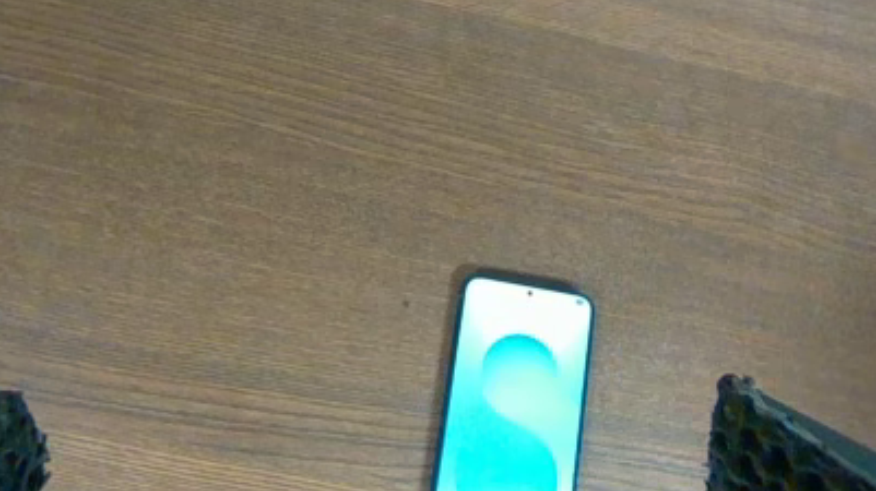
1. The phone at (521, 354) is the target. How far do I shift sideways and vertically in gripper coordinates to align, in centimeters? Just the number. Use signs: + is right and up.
+7.7, -18.4
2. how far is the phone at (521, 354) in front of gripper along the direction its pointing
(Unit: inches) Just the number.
9.2
